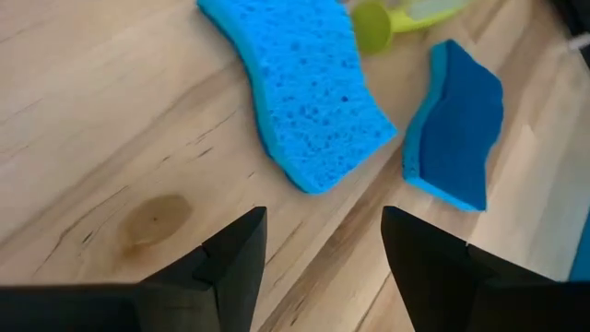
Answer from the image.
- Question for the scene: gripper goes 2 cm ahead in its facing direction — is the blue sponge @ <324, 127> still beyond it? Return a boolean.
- true
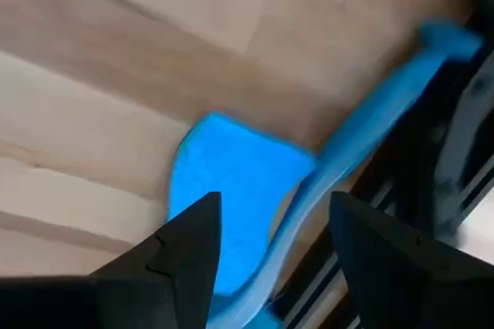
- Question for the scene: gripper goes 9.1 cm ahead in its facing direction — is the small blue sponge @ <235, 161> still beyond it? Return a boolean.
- false
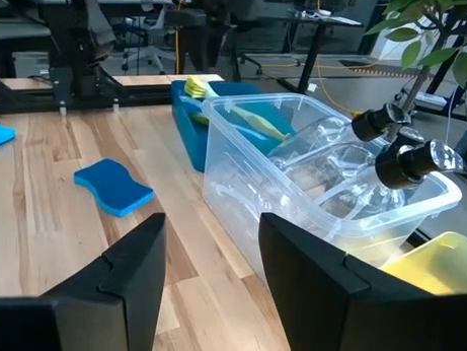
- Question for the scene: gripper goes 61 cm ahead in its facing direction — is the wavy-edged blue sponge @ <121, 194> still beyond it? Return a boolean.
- false
